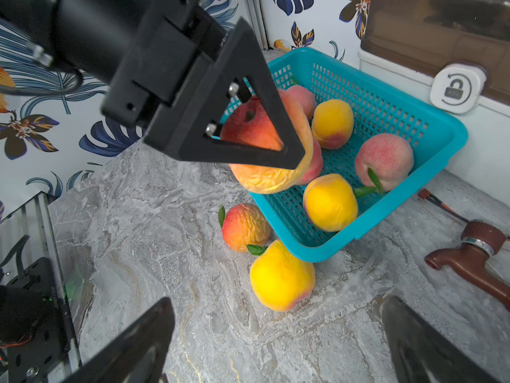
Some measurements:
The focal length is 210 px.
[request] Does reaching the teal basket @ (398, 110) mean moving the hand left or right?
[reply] Right.
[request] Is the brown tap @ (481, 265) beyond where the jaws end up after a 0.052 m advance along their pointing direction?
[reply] Yes.
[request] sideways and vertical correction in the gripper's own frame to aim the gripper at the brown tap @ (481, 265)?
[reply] Right by 0.235 m, down by 0.101 m.
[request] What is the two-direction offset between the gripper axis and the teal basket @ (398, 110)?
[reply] Right by 0.173 m, up by 0.042 m.
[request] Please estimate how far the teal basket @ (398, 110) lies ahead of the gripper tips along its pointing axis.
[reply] Approximately 0.272 m.
